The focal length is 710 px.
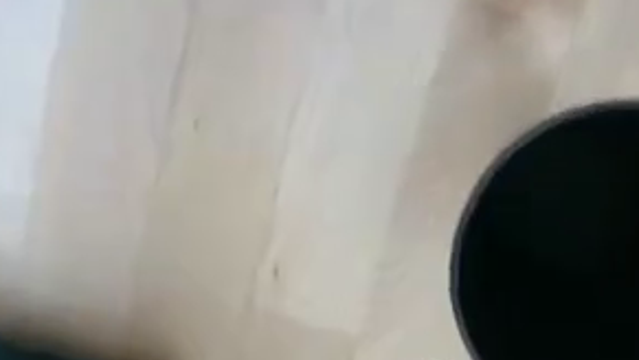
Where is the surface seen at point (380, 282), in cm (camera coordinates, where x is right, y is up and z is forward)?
(2.5, -4.1, 28.7)

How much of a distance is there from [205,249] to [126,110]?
61mm

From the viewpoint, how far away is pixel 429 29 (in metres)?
0.274

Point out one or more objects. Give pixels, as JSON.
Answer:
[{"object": "black cup", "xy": [629, 266]}]

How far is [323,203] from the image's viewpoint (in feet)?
0.948

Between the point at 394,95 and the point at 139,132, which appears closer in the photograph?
the point at 394,95

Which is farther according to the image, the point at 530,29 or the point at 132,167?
the point at 132,167

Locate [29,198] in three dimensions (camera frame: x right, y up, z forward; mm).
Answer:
(-113, -9, 314)

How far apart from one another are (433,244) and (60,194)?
151 mm

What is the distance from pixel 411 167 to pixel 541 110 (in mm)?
55

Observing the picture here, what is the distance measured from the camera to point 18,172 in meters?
0.313

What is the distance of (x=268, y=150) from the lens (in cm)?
29.1

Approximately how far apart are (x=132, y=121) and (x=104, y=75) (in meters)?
0.020

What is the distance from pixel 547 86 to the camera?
10.49 inches

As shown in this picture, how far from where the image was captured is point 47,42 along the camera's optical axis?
0.305 meters

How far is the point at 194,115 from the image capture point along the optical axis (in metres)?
0.296

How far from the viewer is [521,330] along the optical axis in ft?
0.573

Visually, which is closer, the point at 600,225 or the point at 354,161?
the point at 600,225
